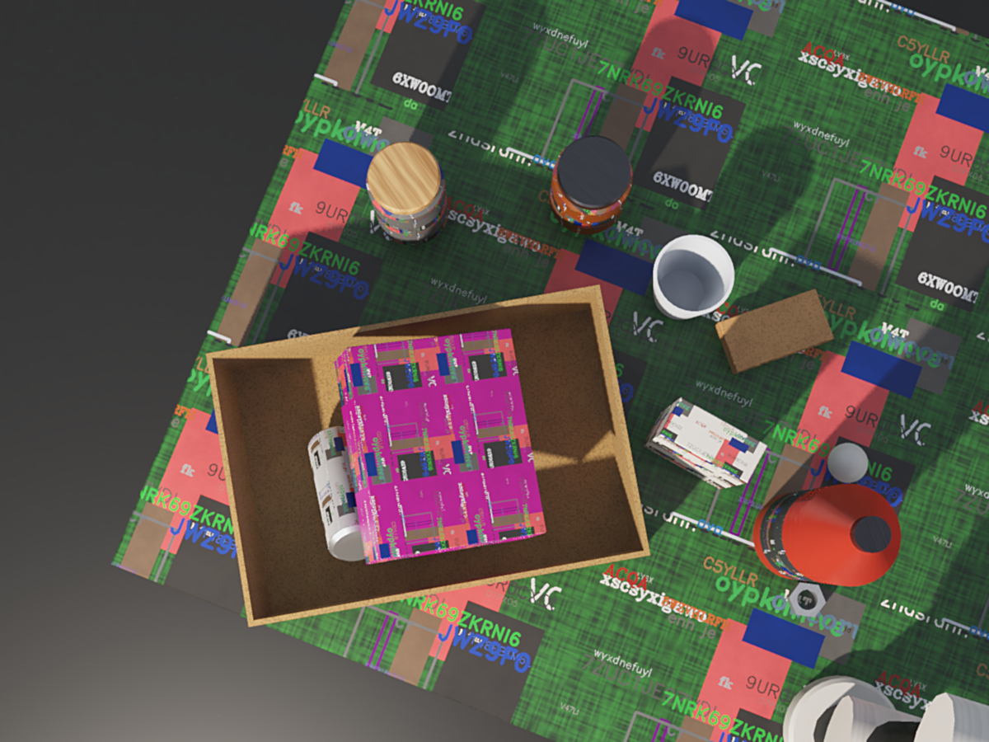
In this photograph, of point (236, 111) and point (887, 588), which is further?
point (236, 111)

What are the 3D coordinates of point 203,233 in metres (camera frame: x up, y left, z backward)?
(0.209, 0.444, -2.281)

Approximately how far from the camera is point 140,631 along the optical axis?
2213mm

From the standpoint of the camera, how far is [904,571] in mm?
1517

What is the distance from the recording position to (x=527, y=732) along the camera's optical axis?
219.6 centimetres

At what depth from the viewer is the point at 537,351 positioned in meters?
1.540

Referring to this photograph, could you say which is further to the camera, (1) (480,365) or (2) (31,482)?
(2) (31,482)

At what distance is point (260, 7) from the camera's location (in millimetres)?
2321

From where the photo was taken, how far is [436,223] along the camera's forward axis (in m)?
1.498

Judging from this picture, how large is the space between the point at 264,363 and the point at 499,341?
10.38 inches

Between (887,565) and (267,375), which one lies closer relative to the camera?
(887,565)

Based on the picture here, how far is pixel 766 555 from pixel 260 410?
530 mm

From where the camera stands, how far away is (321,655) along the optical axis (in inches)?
86.98

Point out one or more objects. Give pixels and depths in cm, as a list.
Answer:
- box (705,445): 136.5 cm
- bottle (828,535): 125.7 cm

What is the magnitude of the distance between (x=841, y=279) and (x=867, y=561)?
39.8 centimetres

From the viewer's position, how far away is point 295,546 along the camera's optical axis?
151.7 centimetres

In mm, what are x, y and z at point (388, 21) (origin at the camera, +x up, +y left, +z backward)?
(369, 112, -1582)

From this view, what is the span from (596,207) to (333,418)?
1.136ft
